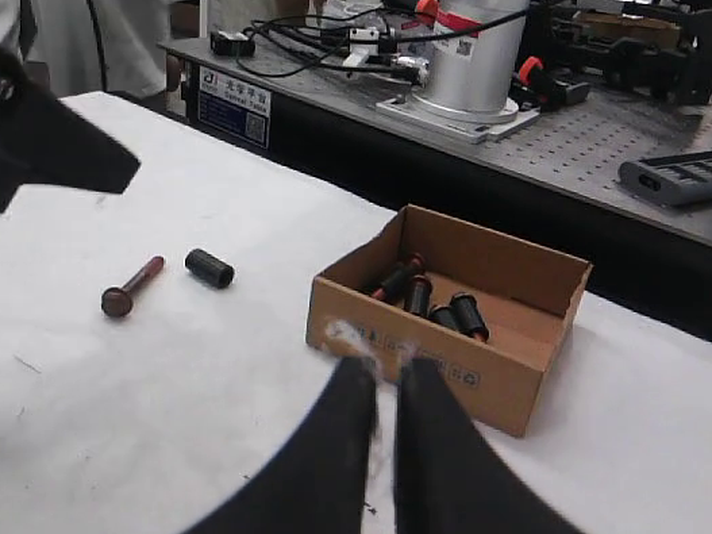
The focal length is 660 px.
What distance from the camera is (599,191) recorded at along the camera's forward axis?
0.576m

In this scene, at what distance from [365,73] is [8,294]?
1.661 feet

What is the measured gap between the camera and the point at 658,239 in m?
0.534

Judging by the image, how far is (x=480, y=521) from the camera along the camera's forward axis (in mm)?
72

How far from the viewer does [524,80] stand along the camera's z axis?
0.771 metres

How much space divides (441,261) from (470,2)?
0.292 m

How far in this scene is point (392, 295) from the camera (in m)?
0.476

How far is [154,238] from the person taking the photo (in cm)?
52.5

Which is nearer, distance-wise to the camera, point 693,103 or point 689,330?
point 689,330

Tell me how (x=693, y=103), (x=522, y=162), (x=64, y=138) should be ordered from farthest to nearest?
(x=693, y=103) > (x=522, y=162) > (x=64, y=138)

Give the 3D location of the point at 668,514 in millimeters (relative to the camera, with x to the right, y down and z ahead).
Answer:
(162, 128, 344)

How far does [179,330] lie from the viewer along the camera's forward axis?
0.429m

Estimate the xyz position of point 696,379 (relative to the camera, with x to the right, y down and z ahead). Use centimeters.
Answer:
(23.3, 7.7, 44.7)

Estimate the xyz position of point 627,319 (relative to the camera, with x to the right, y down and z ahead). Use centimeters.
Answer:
(21.0, 4.1, 50.4)

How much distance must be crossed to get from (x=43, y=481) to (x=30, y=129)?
0.162 m

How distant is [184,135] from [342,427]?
670 mm

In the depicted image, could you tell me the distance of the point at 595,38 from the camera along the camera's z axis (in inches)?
37.96

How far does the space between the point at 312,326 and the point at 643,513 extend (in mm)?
212

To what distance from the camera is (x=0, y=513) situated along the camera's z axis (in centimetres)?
30.5

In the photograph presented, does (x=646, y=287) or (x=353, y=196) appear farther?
(x=353, y=196)

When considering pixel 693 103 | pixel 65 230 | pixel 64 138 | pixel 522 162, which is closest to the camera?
pixel 64 138

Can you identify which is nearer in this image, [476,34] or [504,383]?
[504,383]

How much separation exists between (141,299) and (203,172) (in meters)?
0.220
